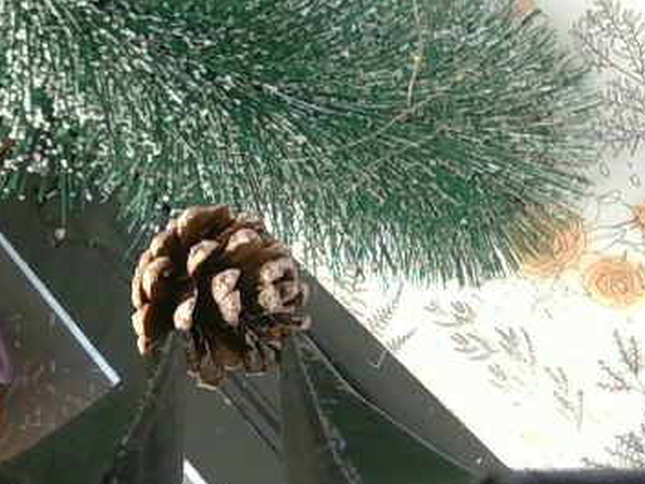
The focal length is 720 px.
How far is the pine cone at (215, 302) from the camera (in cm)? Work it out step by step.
True size: about 3.6 cm
Endpoints: (156, 235), (272, 365)
Size in the image = sqrt((272 - 156)^2 + (365 - 235)^2) = 174 px
Depth = focal length * true size / size in the image = 720 * 3.6 / 174 = 14.9 cm
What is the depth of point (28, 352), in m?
0.583
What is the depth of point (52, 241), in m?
0.565
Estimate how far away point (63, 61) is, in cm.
15.9
